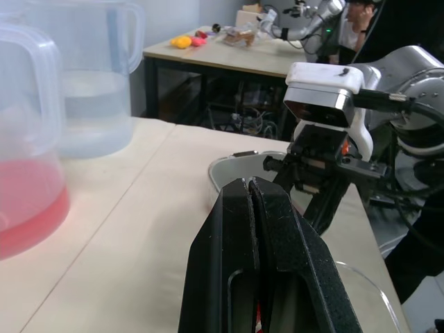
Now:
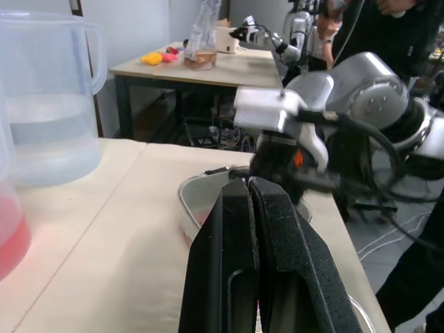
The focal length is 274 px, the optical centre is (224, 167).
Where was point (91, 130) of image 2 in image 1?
[126, 107]
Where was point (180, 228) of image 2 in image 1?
[206, 206]
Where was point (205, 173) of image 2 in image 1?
[234, 155]
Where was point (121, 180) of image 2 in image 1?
[151, 158]
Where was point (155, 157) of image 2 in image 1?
[183, 138]
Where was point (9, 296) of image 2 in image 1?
[52, 254]
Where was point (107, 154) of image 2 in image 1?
[138, 132]
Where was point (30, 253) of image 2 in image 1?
[69, 218]
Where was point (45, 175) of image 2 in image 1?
[81, 148]
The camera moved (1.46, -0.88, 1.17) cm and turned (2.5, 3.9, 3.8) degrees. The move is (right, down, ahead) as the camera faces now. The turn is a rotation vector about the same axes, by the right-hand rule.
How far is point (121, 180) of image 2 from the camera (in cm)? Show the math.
Same point in image 1: (151, 158)
Lens distortion: small
Corrected for the turn = (151, 158) rotated by (-2.5, -3.9, -3.8) degrees = (131, 175)
Shift in x = 131 - 121 = 10 px
Pixels from centre = 131 - 224 = -93 px
Depth = (focal length * move right - pixels from centre * move ahead) / shift = (274 * 1.46 - (-93) * 1.17) / 10 = (400.04 - (-108.81)) / 10 = 508.85 / 10 = 50.9 cm
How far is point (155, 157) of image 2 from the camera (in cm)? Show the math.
Same point in image 1: (183, 138)
Lens distortion: small
Corrected for the turn = (183, 138) rotated by (-2.5, -3.9, -3.8) degrees = (162, 153)
Shift in x = 162 - 155 = 7 px, too small to triangulate
Depth ~ 59.2 cm
